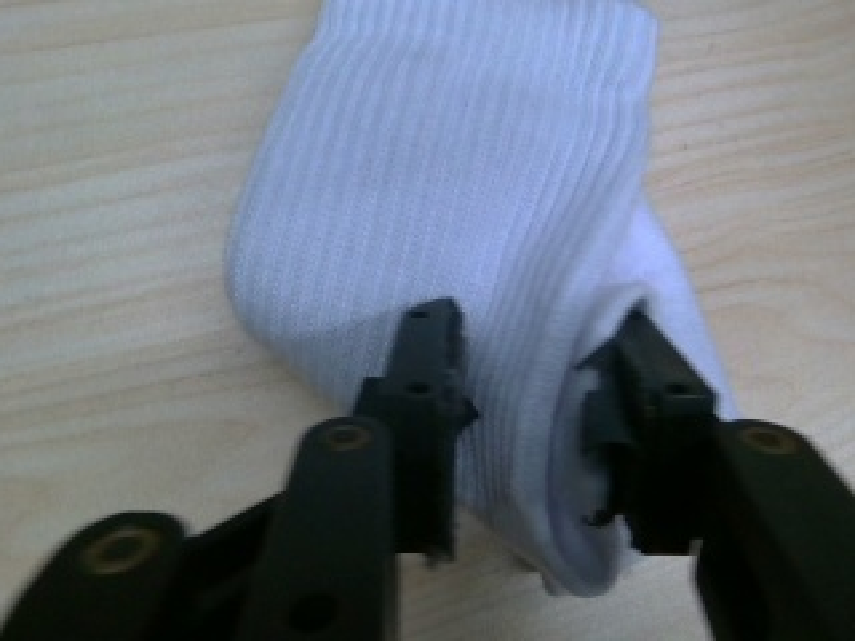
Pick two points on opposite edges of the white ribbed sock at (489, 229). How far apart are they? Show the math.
True span ≈ 9.1 cm
Opposite edges: (281, 100), (723, 375)
Apparent span = sqrt((723 - 281)^2 + (375 - 100)^2) = 521 px
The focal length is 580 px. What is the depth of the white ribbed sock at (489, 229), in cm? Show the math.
Depth = focal length * true span / apparent span = 580 * 9.1 / 521 = 10.1 cm
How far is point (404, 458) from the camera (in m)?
0.074
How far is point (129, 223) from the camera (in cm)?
11.9
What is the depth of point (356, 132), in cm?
9.9
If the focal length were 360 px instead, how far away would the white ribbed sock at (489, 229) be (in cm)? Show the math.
Depth = focal length * true span / apparent span = 360 * 9.1 / 521 = 6.3 cm
